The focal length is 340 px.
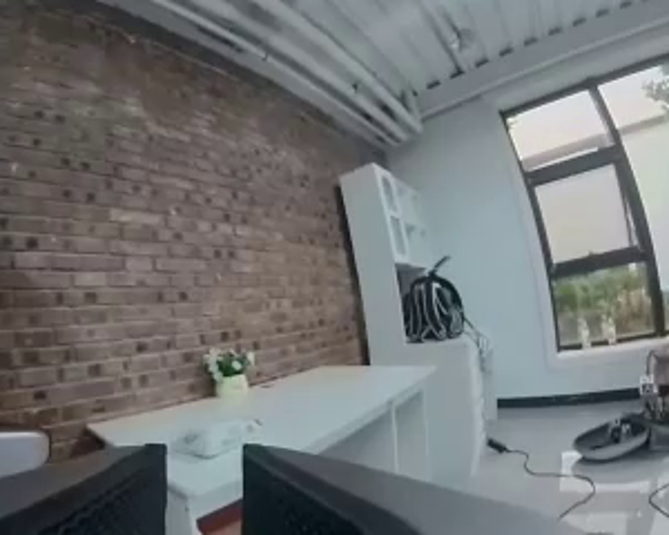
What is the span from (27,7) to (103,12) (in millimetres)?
363

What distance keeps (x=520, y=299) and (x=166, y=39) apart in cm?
314.0

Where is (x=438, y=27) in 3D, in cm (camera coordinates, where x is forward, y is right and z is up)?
(241.8, 91.2, 180.7)

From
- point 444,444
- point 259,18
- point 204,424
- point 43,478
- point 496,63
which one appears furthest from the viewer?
point 496,63

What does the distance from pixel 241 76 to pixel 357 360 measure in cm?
185.8

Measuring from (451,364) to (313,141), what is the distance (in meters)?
1.644

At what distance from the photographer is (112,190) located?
38.28 inches

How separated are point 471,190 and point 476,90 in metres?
0.905

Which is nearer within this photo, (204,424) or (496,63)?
(204,424)

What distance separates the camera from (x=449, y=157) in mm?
3205

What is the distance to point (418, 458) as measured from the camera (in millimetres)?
1421

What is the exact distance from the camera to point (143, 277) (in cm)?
102.3

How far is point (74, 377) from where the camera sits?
0.750 meters

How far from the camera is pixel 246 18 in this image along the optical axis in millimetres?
1481

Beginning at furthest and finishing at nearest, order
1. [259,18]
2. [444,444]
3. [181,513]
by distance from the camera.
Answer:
1. [444,444]
2. [259,18]
3. [181,513]

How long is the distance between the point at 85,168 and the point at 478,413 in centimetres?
232.8

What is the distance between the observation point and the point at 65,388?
72.0 cm

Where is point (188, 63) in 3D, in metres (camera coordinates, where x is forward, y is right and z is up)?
(1.431, -0.660, 1.047)

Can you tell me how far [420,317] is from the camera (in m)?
2.203

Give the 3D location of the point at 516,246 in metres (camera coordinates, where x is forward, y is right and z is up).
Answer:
(2.940, 1.557, 0.178)

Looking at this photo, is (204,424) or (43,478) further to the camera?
(204,424)

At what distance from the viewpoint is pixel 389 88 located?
3012 millimetres

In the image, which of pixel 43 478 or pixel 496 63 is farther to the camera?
pixel 496 63
